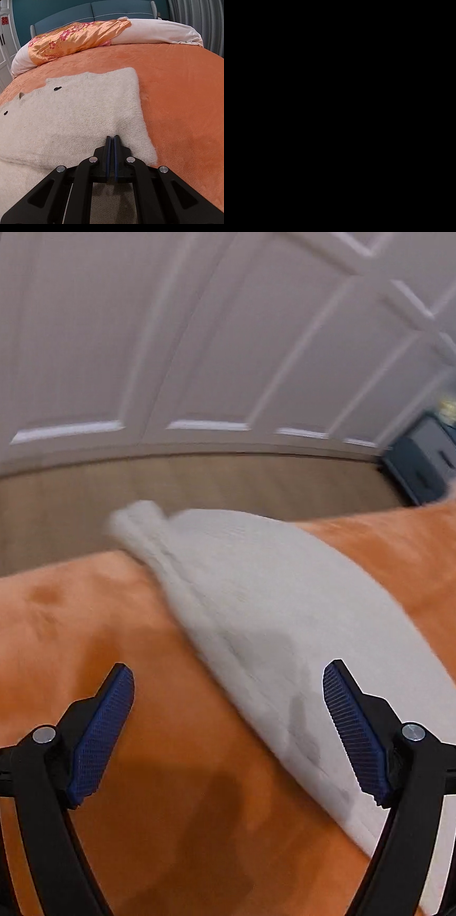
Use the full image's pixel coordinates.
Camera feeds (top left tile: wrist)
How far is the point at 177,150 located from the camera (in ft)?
0.318

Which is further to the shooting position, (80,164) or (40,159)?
(40,159)

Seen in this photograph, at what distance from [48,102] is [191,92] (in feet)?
0.913

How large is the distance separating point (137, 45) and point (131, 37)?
98 millimetres

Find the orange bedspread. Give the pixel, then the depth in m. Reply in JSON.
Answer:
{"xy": [191, 96], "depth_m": 0.152}

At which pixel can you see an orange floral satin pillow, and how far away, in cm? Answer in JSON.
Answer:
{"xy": [79, 35], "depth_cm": 49.6}

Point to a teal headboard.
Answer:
(96,10)

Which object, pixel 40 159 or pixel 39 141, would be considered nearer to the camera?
pixel 40 159

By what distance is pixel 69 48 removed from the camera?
0.552m

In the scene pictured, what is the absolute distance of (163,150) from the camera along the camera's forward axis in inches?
3.98

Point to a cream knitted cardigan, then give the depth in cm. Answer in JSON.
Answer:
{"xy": [72, 110], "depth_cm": 15.4}

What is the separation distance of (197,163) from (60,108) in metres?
0.207

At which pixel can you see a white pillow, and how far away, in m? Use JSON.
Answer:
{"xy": [161, 31], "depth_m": 0.475}

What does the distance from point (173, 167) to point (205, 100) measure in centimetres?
14.5

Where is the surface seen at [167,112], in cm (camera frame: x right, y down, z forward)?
(7.9, 0.1, 13.6)

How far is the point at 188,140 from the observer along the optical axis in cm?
10.0

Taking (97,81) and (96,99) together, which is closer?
(96,99)

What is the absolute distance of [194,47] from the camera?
0.484m

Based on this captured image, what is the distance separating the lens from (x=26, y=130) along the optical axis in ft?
0.452

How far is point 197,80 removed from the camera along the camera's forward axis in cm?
18.4

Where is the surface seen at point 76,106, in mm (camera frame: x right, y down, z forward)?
(-56, -8, 158)

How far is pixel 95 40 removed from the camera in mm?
517
